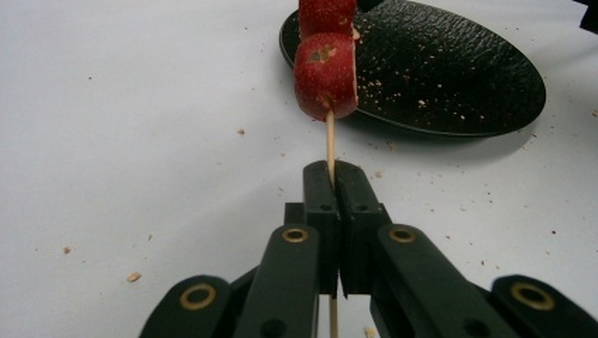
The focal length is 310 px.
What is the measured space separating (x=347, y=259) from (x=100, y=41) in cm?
27.8

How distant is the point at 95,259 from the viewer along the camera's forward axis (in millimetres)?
135

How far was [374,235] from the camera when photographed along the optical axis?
0.073 meters

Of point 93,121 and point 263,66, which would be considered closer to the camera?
point 93,121

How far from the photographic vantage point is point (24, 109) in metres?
0.191

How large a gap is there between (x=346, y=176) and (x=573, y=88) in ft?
1.005

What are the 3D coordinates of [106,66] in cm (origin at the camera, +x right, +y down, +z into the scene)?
(-14.5, -7.7, 22.8)

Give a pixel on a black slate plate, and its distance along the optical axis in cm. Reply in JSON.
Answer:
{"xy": [453, 78], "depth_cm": 25.0}

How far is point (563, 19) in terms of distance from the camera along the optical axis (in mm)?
390

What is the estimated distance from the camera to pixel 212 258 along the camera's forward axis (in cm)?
14.1

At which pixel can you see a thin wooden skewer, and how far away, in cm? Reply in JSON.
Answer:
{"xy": [330, 140], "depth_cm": 11.2}

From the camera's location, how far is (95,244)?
139 mm

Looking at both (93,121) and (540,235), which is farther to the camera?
(93,121)

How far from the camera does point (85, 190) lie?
6.17 inches

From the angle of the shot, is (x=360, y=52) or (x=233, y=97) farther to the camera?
(x=360, y=52)

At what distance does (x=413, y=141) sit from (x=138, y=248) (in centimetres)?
17.4

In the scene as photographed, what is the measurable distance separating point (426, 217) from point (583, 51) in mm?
326

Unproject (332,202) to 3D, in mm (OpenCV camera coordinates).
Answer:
(9, 9, 83)

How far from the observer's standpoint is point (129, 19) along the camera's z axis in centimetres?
27.9
